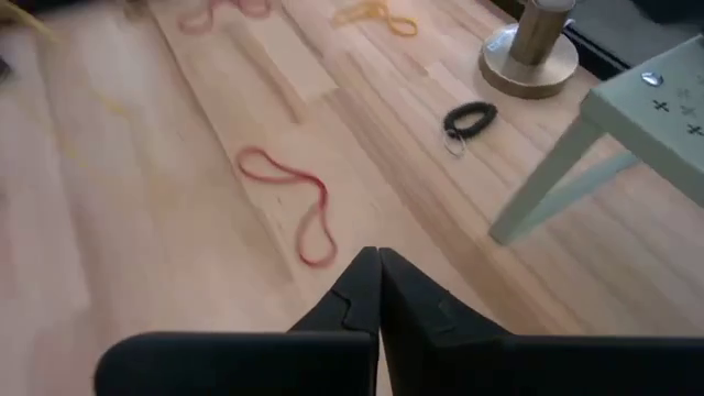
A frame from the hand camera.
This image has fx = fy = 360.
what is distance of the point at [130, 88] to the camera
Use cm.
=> 38.2 centimetres.
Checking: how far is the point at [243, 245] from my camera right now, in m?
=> About 0.287 metres from the camera.
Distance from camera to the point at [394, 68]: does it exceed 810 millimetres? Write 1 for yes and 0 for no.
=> 0
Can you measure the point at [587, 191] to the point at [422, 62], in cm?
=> Roughly 21.6 centimetres in a straight line.
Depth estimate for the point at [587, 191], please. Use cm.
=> The point at [587, 191] sits about 31.0 centimetres away.
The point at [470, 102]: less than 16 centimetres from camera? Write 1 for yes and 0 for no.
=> 0
